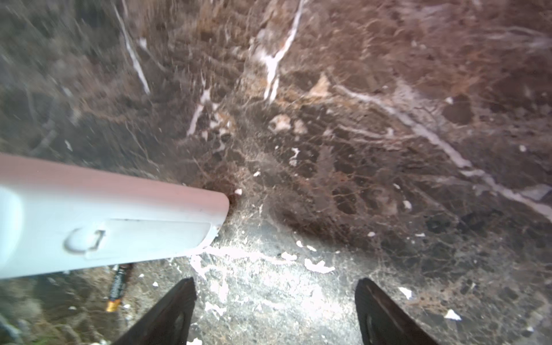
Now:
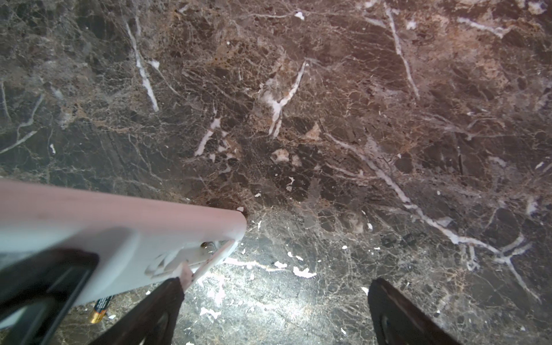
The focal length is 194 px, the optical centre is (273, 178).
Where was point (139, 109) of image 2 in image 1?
[132, 93]
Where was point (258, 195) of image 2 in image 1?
[257, 174]
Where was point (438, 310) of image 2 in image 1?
[530, 327]
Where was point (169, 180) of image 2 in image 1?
[164, 166]
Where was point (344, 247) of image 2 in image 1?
[371, 234]
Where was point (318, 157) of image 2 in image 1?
[328, 118]
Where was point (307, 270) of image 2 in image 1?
[322, 263]
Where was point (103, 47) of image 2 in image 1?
[97, 36]
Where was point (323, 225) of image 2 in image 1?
[340, 206]
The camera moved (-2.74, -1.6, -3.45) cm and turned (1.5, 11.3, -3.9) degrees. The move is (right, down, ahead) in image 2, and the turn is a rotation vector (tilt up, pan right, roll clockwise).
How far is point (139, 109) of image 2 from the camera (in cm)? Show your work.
Match in image 1: (132, 93)
Lens distortion: small
Without the rotation = (132, 93) rotated by (-1.5, -11.3, 3.9) degrees = (73, 71)
Shift in x = 73 - 139 = -66 px
Pixels from centre = 73 - 273 = -200 px
Depth = (focal length * move right - pixels from centre * move ahead) / shift = (194 * (-2.74) - (-200) * (-3.45)) / (-66) = (-531.56 - 690) / (-66) = -1221.56 / (-66) = 18.5 cm
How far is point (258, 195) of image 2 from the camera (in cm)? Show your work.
Match in image 1: (257, 174)
Lens distortion: small
Without the rotation = (257, 174) rotated by (-1.5, -11.3, 3.9) degrees = (218, 177)
Shift in x = 218 - 258 = -40 px
Pixels from centre = 218 - 273 = -55 px
Depth = (focal length * move right - pixels from centre * move ahead) / shift = (194 * (-2.74) - (-55) * (-3.45)) / (-40) = (-531.56 - 189.75) / (-40) = -721.31 / (-40) = 18.0 cm
